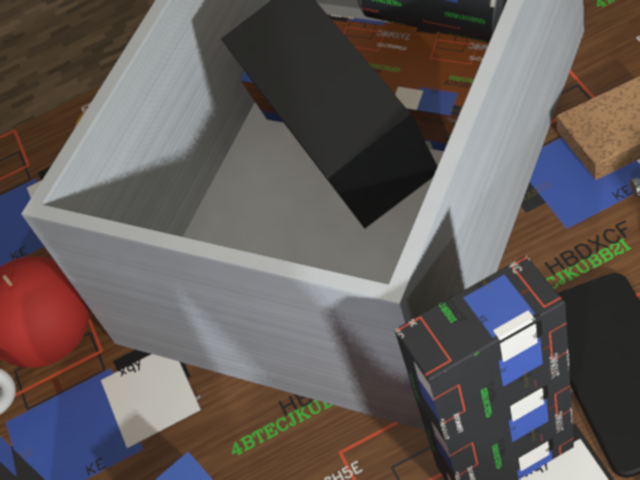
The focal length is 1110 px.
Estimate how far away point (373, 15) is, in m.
0.84
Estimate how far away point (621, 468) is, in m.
0.70
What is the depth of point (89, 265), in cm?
74.2
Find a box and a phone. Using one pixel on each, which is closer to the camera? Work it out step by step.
Box: at (493, 376), depth ≈ 60.2 cm
Phone: at (607, 365), depth ≈ 74.6 cm
Compare the depths: 60.2 < 74.6
Closer: box
